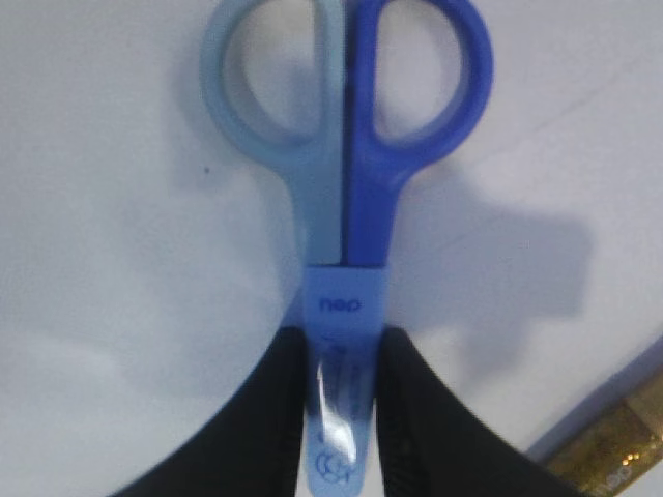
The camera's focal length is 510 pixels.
What's the distance from my viewpoint to the blue scissors at 346,156 (centimeters)? Round it.
Answer:
roughly 9cm
From where the camera stands, is the surface at 527,24 or the surface at 130,328 closer?
Answer:
the surface at 527,24
How much depth separates the surface at 444,424 from the surface at 392,349 (centimeters)? Round it.
Answer:
roughly 3cm
From where this photo was taken, how far away is the surface at 53,373 (centimeters)? Round it.
Answer:
roughly 12cm
